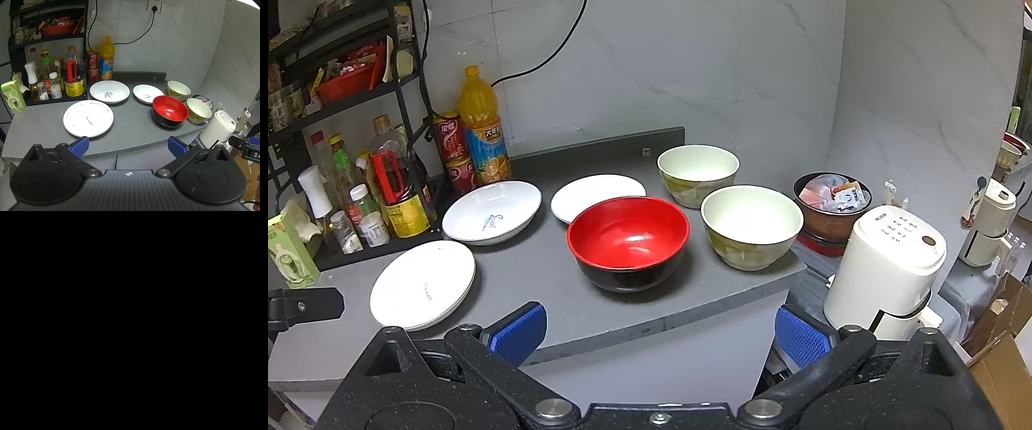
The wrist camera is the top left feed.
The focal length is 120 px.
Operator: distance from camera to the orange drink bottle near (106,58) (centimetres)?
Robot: 57.6 centimetres
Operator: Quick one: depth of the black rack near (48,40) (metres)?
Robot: 0.346 metres
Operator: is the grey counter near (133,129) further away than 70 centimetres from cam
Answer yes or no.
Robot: no
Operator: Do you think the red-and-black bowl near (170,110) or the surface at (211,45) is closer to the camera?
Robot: the red-and-black bowl near (170,110)
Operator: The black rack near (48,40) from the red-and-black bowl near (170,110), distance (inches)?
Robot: 24.3 inches
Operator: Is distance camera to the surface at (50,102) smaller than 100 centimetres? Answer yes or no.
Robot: yes
